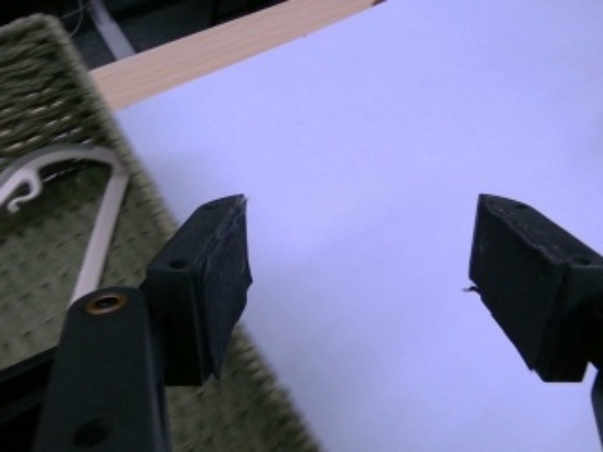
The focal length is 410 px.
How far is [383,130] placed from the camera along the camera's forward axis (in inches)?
14.15

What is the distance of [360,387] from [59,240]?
0.23 metres

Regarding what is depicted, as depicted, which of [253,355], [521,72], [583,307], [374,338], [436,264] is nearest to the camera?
[583,307]

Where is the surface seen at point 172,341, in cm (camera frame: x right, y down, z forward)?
(-2.4, 2.2, 7.8)

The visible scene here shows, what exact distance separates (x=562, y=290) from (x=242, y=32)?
48.1cm

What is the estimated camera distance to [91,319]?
0.231 feet

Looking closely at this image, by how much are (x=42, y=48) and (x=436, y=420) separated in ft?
1.08

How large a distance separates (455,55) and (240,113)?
9.15 inches

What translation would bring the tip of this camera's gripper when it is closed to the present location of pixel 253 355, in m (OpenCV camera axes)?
(-0.035, 0.042, 0.032)

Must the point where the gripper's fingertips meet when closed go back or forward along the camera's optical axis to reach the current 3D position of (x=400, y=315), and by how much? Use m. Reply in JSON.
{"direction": "forward", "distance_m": 0.157}

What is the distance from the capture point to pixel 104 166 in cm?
33.9

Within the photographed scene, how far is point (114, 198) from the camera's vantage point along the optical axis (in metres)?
0.32

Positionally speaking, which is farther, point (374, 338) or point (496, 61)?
point (496, 61)

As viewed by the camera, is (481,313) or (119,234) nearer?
(481,313)

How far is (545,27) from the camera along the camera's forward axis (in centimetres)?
44.3

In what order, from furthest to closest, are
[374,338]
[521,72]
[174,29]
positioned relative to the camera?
[174,29]
[521,72]
[374,338]

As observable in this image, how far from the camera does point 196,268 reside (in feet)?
0.25

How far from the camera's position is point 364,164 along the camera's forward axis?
339 millimetres

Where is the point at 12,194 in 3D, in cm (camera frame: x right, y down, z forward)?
(-20.0, -2.2, 30.0)

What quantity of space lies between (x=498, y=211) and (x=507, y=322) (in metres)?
0.03

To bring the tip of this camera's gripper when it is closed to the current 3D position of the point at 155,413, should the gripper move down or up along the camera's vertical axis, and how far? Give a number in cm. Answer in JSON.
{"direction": "down", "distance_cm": 2.1}

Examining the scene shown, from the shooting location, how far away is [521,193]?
31.9 centimetres

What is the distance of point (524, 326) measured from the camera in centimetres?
8.1

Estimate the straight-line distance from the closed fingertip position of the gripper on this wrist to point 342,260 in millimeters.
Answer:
183

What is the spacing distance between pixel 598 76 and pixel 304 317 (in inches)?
15.51

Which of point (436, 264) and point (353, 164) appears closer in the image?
point (436, 264)

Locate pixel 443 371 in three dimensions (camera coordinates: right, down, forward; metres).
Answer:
(0.089, 0.091, 0.248)
